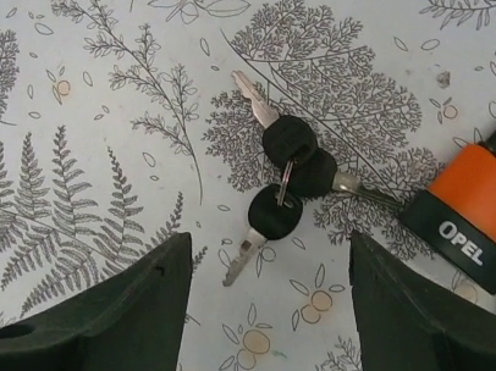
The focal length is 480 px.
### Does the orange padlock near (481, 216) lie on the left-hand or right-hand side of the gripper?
Right

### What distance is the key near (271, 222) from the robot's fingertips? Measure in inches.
About 2.4 inches

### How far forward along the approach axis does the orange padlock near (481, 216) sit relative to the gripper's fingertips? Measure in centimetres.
About 2.3 centimetres

